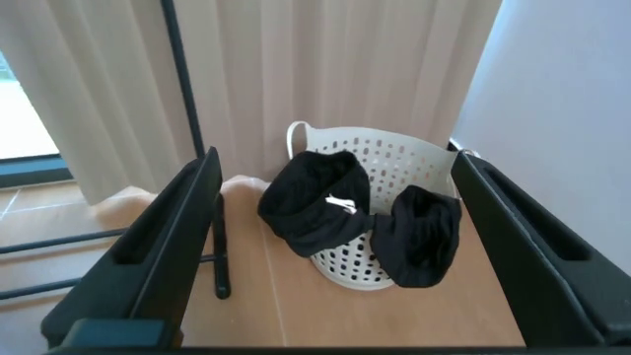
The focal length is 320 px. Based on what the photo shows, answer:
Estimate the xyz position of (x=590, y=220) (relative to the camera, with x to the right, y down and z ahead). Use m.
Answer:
(0.742, 0.120, 0.863)

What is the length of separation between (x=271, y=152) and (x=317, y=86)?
0.28m

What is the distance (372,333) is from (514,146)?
0.76 metres

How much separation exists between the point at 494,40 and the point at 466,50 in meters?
0.09

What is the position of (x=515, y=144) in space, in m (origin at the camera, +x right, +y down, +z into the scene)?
(0.658, -0.104, 1.056)

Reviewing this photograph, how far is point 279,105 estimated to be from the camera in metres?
1.05

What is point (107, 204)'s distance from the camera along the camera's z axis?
1097 mm

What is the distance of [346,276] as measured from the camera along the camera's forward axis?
0.84 metres

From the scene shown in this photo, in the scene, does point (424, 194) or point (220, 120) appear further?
point (220, 120)

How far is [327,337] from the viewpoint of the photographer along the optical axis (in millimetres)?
790

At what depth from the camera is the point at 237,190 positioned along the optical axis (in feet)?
3.92

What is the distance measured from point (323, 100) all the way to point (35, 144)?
104.9cm

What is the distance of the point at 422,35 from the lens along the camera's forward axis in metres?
1.03

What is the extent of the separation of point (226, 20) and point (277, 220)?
23.55 inches

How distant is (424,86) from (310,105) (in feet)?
1.39

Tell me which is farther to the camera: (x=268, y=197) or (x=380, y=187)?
(x=380, y=187)

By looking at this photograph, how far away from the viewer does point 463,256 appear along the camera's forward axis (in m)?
1.01

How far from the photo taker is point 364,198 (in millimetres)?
701

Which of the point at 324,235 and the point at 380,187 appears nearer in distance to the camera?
the point at 324,235

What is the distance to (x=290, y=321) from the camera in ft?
2.68

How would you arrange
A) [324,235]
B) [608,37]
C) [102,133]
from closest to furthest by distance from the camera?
1. [324,235]
2. [608,37]
3. [102,133]

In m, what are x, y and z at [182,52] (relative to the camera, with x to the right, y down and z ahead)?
(-0.270, -0.252, 0.653)

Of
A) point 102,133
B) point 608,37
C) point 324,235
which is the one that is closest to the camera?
point 324,235
